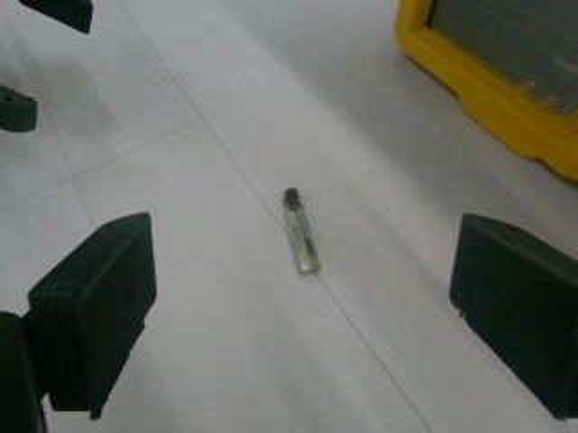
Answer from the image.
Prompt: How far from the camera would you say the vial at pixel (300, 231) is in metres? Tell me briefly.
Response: Depth: 0.215 metres.

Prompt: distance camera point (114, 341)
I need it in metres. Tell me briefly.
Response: Maybe 0.073 metres.

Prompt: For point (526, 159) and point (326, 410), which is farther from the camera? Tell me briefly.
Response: Point (526, 159) is further.

